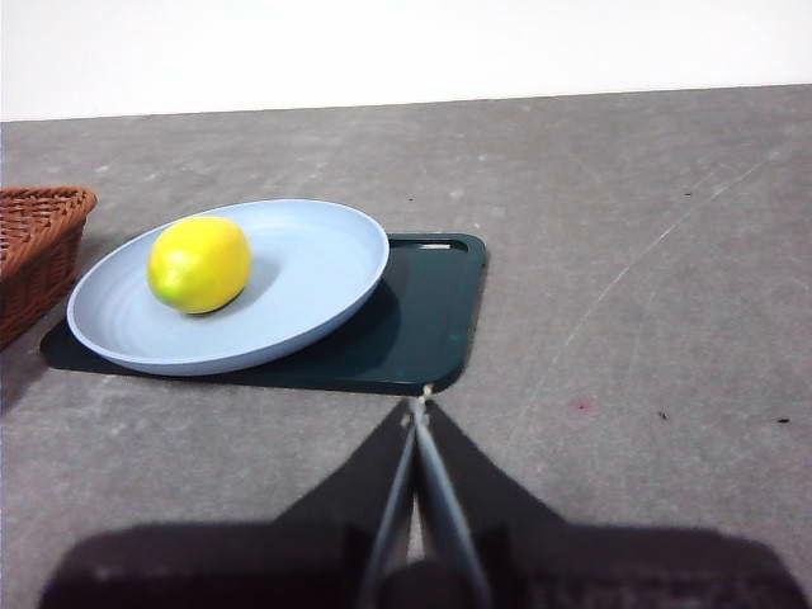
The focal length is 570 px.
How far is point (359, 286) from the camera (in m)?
0.363
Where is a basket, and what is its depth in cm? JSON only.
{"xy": [32, 291], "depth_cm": 37.1}
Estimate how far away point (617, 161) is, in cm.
52.2
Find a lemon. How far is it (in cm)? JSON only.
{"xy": [198, 265], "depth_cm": 33.5}
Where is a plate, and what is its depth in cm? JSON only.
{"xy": [320, 253], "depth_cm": 40.8}
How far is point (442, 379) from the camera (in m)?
0.302
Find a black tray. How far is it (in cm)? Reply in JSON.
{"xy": [404, 343], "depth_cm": 33.1}
